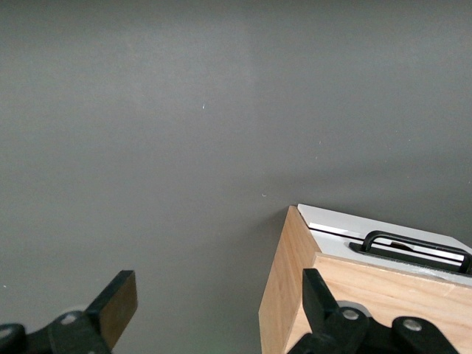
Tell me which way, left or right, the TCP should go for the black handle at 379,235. right
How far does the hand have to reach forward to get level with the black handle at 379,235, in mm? 246 millimeters
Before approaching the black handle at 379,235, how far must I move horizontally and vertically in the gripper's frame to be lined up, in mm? 215 millimeters right / 40 millimeters down
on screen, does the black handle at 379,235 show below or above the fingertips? above
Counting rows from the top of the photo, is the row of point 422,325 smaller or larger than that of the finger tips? larger
